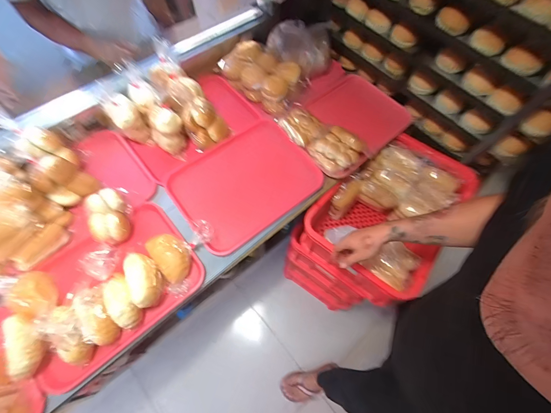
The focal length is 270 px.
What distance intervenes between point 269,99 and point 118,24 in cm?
63.5

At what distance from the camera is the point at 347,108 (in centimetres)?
103.5

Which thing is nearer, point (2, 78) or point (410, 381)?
point (410, 381)

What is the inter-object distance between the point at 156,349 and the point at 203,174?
923mm

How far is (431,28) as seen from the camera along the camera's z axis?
0.743 metres

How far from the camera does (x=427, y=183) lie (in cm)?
89.6

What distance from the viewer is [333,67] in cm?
102.9

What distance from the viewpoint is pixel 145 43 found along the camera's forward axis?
3.447ft

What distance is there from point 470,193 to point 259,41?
2.903 feet

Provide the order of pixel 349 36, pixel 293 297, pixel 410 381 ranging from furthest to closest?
pixel 293 297 > pixel 349 36 > pixel 410 381

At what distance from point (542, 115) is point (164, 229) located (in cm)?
105.6

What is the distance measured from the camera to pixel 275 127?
0.855 meters

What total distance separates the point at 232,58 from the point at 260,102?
0.605 feet

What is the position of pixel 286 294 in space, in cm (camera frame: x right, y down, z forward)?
(5.9, 47.6, 143.3)

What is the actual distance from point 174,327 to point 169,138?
3.124 feet

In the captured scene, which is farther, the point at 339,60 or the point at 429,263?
the point at 339,60

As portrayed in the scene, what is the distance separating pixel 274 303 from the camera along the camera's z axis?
55.66 inches

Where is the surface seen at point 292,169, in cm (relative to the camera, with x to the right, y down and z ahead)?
(5.7, -12.2, 86.5)

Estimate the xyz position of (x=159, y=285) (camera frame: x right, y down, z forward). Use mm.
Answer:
(-276, 188, 631)

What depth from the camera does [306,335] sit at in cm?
136.4

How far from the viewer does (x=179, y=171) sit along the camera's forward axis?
0.825 meters

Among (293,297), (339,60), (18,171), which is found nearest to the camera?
(18,171)

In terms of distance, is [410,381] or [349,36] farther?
[349,36]
